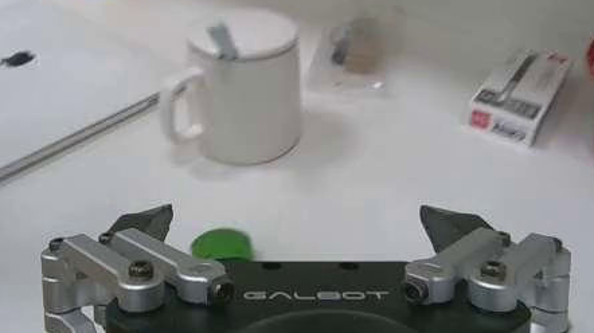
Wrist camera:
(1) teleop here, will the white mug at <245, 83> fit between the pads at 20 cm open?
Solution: Yes.
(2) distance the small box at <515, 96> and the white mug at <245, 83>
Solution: 24.5 cm.
